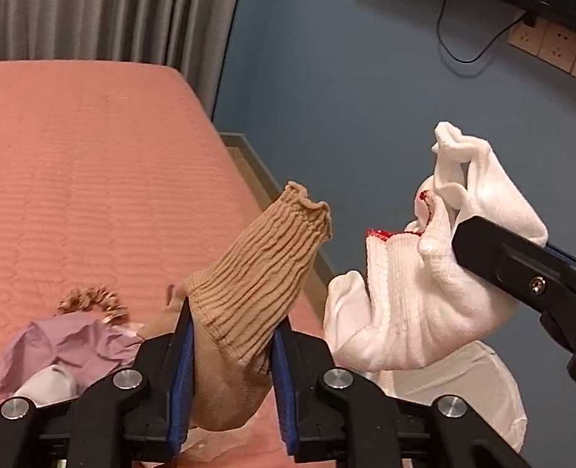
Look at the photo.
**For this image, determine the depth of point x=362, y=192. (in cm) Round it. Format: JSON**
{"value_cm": 110}

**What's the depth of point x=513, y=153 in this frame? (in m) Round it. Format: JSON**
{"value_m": 0.66}

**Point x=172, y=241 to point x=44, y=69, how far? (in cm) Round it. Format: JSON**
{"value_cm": 86}

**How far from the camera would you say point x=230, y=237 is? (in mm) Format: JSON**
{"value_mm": 562}

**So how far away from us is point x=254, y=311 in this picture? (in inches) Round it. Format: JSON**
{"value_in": 4}

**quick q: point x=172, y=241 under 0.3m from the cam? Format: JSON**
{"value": false}

